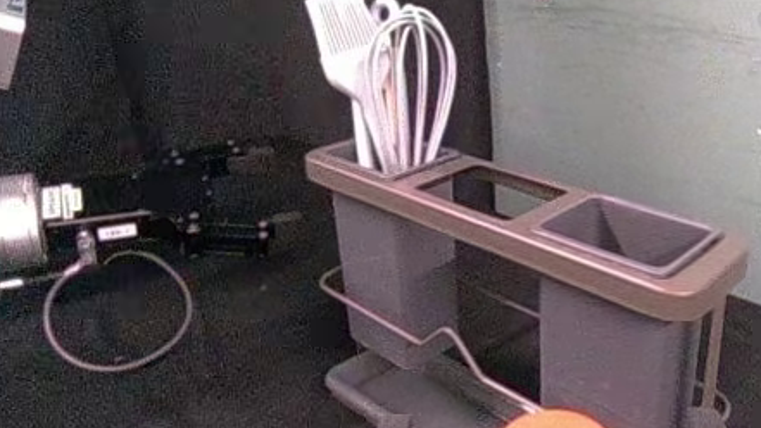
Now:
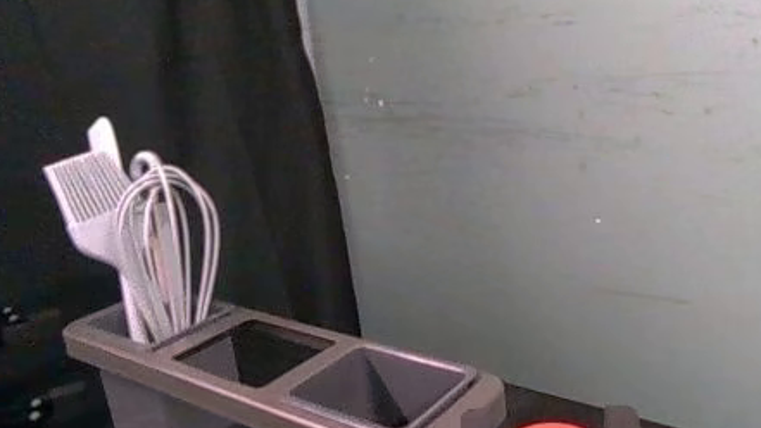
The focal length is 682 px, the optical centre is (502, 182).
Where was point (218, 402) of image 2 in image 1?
[467, 229]
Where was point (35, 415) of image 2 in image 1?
[263, 234]
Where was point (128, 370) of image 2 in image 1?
[371, 195]
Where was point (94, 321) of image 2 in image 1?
[331, 151]
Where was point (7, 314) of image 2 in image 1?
[231, 146]
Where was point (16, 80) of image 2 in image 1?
out of view
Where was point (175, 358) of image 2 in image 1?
[416, 188]
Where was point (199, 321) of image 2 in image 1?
[429, 161]
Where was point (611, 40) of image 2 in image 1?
out of view
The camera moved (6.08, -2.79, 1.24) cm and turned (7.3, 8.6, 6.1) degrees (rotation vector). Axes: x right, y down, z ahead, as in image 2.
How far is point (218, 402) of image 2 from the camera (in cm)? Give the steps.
In image 1: (467, 229)
Lens distortion: small
With the camera's turn undone = (467, 229) rotated by (-7.3, -8.6, -6.1) degrees = (371, 329)
Shift in x = 371 - 218 = 153 px
Pixels from centre = 371 - 502 = -131 px
Depth = (focal length · move right - pixels from centre · move ahead) / shift = (682 · 6.08 - (-131) · 1.24) / 153 = (4146.56 - (-162.44)) / 153 = 4309 / 153 = 28.2 cm
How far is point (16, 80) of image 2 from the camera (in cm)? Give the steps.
In image 1: out of view, so can't triangulate
Depth ≈ 76.3 cm
